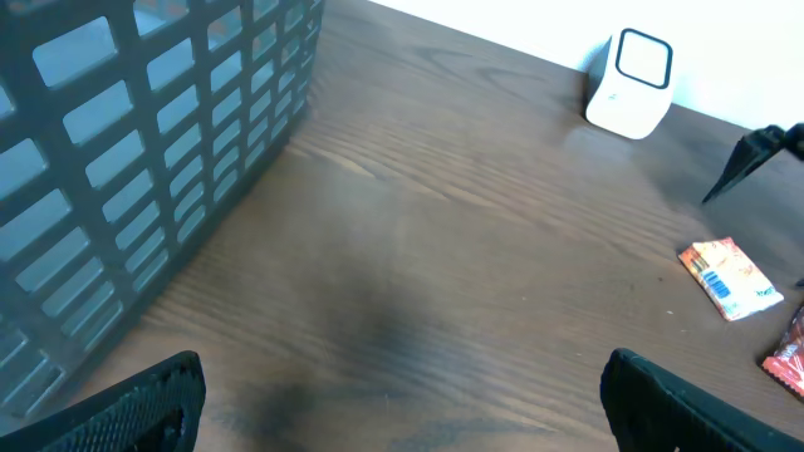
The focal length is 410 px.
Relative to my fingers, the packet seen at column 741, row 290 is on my right.
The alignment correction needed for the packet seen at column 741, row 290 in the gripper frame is 298 millimeters to the right and 135 millimeters down.
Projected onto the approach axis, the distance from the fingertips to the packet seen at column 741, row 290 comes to 226 millimeters.
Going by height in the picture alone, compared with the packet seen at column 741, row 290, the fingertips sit lower.
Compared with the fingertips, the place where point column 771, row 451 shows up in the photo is lower.
